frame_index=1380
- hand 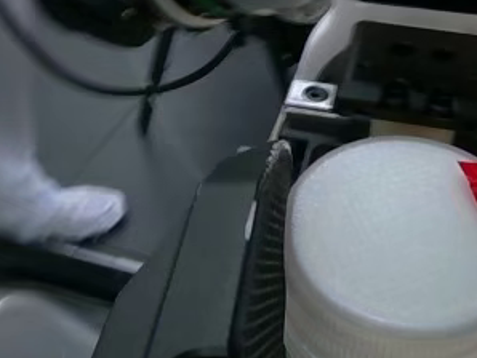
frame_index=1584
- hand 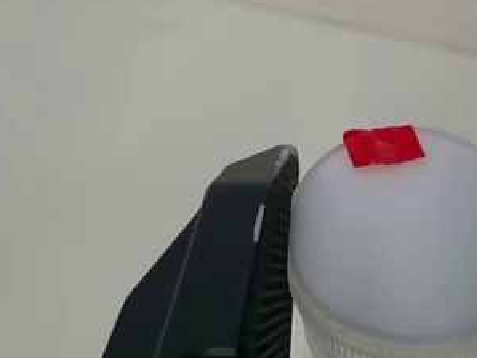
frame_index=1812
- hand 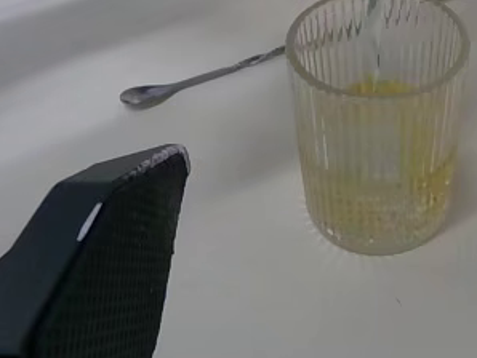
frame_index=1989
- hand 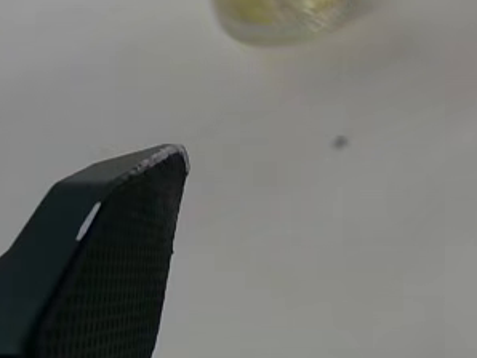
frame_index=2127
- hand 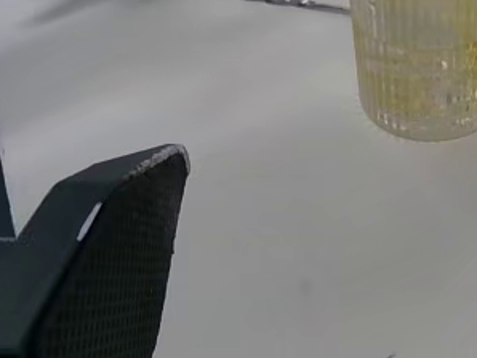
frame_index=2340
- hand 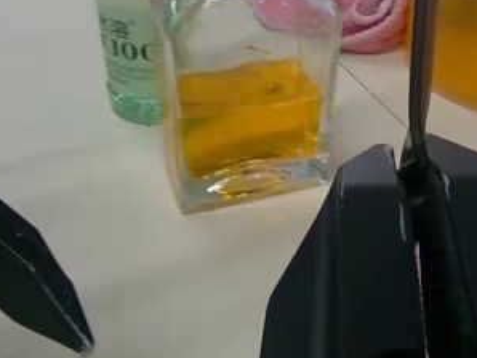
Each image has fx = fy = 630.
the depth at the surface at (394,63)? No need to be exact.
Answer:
49 cm
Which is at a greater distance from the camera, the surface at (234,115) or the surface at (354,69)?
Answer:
The surface at (354,69)
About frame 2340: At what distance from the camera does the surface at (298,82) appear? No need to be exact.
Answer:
33 cm
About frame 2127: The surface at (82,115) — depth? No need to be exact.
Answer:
32 cm
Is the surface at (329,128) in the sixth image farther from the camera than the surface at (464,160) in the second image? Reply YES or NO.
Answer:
YES
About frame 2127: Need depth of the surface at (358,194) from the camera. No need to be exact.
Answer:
26 cm
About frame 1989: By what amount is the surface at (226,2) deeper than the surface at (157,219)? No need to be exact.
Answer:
20 cm
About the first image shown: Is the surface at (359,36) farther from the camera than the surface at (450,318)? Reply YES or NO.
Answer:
YES
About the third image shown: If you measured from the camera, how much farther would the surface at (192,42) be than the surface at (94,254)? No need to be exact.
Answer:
31 cm
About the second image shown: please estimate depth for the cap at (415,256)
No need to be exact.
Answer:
8 cm
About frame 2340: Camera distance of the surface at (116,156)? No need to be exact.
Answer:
40 cm
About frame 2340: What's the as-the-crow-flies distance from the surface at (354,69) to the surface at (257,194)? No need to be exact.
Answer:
17 cm
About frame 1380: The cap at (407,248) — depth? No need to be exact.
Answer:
9 cm
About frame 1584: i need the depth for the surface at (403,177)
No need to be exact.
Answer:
8 cm
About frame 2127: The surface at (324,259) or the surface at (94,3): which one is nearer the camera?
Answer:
The surface at (324,259)
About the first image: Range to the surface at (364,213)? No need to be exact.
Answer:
9 cm
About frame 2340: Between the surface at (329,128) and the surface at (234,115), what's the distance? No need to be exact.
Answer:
6 cm
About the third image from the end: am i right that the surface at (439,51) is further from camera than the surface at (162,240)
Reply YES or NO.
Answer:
YES
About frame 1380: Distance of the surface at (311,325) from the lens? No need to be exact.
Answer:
9 cm
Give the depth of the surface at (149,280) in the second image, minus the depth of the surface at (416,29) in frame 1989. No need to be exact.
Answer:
-22 cm
